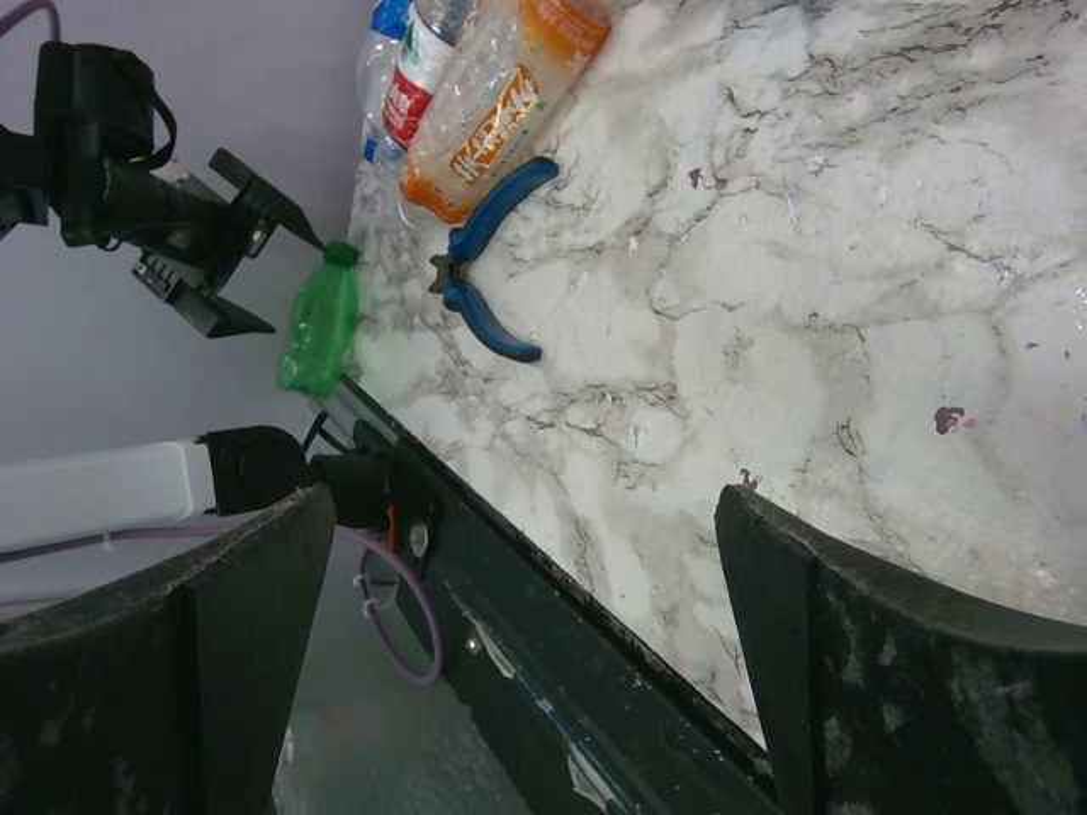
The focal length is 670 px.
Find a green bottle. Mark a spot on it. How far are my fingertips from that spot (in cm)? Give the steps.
Where the fingertips would meet: at (522, 499), depth ≈ 14.9 cm
Green bottle: at (326, 301), depth ≈ 67.9 cm
Ahead = object depth - fingertip depth = 67.9 - 14.9 = 53.0 cm
Right of the fingertips ≈ -22.1 cm
Down from the fingertips ≈ -13.3 cm
Total distance = sqrt(ahead^2 + right^2 + down^2) = sqrt(53.0^2 + (-22.1)^2 + (-13.3)^2) = 58.9 cm
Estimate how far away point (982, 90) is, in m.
0.20
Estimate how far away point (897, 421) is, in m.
0.21
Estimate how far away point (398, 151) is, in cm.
48.5
